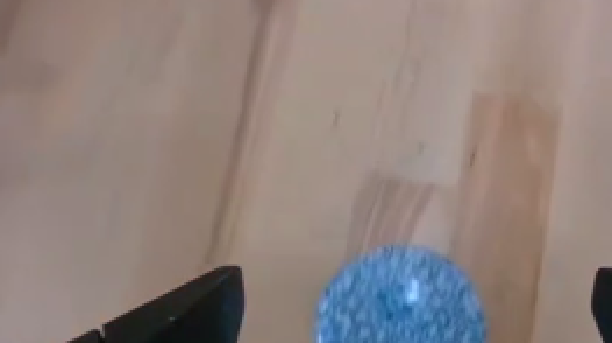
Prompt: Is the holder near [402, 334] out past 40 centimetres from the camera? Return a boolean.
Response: false

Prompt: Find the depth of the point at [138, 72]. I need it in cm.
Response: 24.9

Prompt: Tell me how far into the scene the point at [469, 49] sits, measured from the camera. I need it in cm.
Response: 25.2

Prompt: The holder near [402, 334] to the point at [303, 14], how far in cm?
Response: 16.2

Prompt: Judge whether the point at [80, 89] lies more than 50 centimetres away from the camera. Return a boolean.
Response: false

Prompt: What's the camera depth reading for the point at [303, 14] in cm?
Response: 25.7

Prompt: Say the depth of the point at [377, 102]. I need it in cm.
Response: 24.4

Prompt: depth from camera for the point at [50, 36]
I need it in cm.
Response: 25.3

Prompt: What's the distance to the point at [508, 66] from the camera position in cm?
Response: 24.9

